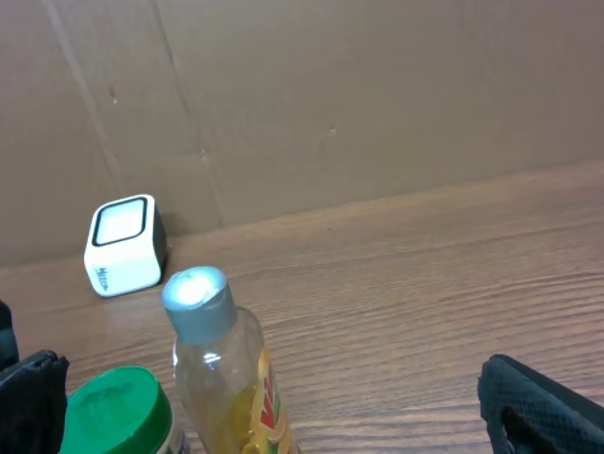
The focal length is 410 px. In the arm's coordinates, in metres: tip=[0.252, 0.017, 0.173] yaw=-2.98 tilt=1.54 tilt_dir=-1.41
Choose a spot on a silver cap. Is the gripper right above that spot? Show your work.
Silver cap: pixel (198, 299)
Going straight down, the gripper lands: below the picture
Gap right in the picture ≈ -0.046 m
Gap up in the picture ≈ 0.079 m
Picture right, in the arm's axes = (cos(yaw), sin(yaw)) = (cos(-2.98), sin(-2.98)) = (-0.987, -0.161)
Picture up, in the arm's axes = (-sin(yaw), cos(yaw)) = (0.161, -0.987)
Move = gap right × picture right + gap up × picture up = -0.046 × (-0.987, -0.161) + 0.079 × (0.161, -0.987) = (0.058, -0.071) m
Goal = tip + move = (0.252, 0.017) + (0.058, -0.071) = (0.310, -0.054) m
Length of the move = √(0.058² + (-0.071)²) = 0.092 m
Lined up (within 0.02 m)? 0.092 ≥ 0.02, so no
